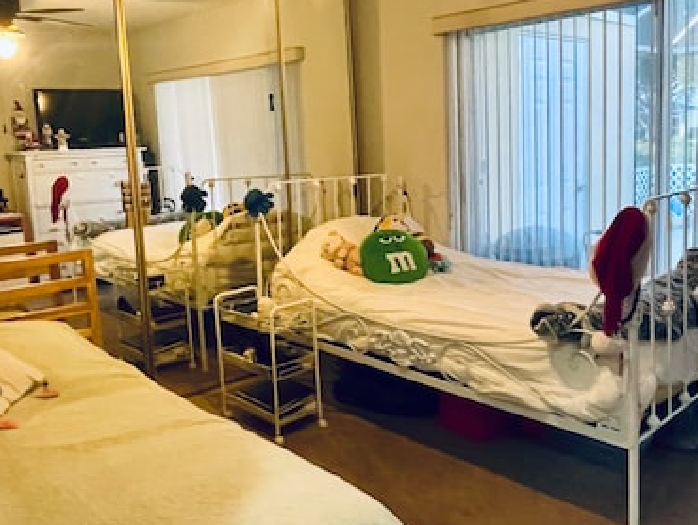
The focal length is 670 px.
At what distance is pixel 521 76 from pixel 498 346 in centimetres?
171

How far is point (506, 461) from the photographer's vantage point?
2711 millimetres

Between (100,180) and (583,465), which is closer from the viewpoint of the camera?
(583,465)

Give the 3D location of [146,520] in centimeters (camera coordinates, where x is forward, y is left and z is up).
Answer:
(145, 42, -54)

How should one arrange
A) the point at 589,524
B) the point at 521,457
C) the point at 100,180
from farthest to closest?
the point at 100,180 > the point at 521,457 > the point at 589,524

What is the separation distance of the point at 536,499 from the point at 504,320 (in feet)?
2.15

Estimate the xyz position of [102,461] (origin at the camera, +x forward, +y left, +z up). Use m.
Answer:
(1.72, 0.61, -0.49)

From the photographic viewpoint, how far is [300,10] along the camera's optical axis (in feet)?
12.7

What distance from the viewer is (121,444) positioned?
1806 mm

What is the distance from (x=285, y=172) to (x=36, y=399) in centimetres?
205

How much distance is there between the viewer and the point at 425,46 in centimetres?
379

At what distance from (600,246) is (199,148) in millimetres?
2360

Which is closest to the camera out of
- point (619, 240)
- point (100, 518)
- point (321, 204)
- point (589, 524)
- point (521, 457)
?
point (100, 518)

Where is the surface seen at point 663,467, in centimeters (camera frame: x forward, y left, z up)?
(257, -121, -78)

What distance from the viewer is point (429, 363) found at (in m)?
2.57

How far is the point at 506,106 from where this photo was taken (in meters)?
3.48

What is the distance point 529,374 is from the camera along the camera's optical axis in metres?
2.21

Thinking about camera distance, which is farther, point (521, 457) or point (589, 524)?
point (521, 457)

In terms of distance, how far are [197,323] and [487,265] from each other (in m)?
1.66

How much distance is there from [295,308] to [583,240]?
145cm

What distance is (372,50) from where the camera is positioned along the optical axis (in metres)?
4.10

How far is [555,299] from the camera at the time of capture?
2.69 meters

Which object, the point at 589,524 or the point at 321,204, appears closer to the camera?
the point at 589,524
